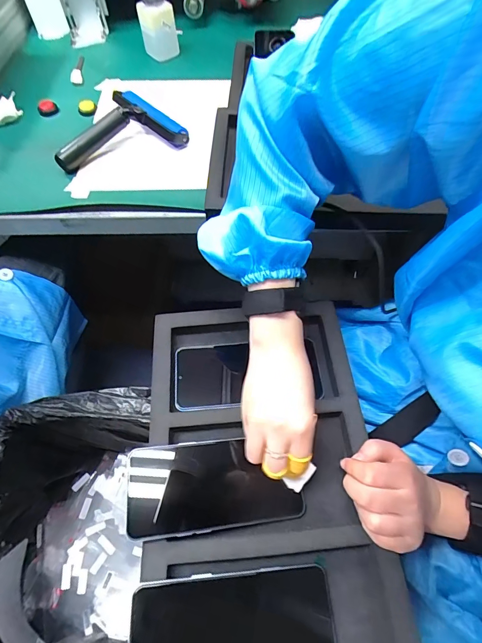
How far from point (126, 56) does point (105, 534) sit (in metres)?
0.939

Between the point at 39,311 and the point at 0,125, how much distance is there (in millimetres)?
330

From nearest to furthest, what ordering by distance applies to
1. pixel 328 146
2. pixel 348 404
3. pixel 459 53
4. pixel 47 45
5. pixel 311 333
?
pixel 459 53 < pixel 328 146 < pixel 348 404 < pixel 311 333 < pixel 47 45

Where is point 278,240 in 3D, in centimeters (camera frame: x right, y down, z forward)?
(3.0, -6.4, 27.3)

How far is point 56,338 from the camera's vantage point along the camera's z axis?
0.604 metres

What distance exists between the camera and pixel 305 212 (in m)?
0.300

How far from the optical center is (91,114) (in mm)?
615

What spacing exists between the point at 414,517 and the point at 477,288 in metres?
0.199

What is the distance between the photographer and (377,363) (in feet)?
1.442

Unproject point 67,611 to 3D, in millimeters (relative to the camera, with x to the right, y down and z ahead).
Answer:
(-252, 420, 497)

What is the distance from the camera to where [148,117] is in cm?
54.2

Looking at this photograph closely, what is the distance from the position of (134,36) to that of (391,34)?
766 mm

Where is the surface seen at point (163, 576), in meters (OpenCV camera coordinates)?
(-0.065, 0.216, 0.291)

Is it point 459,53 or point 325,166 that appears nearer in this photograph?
point 459,53

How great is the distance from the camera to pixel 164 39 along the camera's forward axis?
2.344 feet

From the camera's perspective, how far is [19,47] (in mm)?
732

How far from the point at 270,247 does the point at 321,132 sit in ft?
0.326

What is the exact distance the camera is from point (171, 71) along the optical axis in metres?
0.768

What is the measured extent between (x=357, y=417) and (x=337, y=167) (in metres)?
0.253

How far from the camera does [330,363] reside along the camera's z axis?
398mm

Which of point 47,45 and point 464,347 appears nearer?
point 464,347

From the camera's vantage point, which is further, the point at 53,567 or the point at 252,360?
the point at 53,567

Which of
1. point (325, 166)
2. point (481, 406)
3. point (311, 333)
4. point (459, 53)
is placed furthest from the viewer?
point (311, 333)
